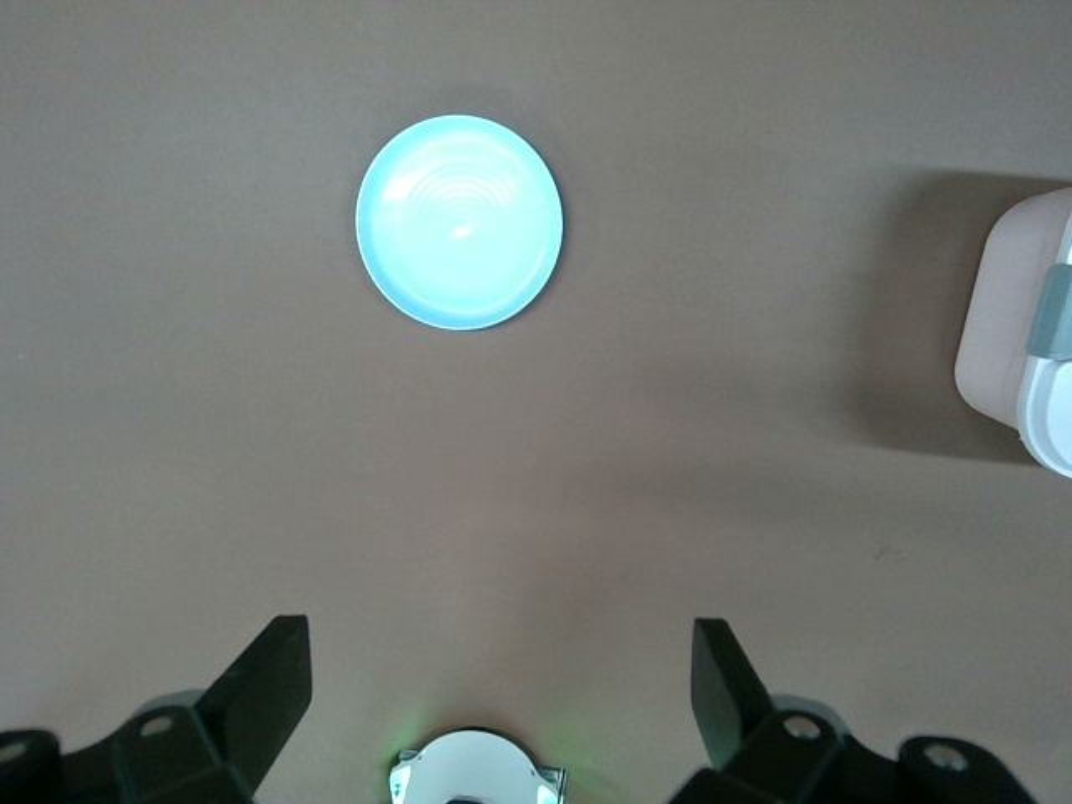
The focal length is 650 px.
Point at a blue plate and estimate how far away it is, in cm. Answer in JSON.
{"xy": [459, 208], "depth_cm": 58.4}
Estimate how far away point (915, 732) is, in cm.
69.3
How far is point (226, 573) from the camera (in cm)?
68.5
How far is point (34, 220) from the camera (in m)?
0.610
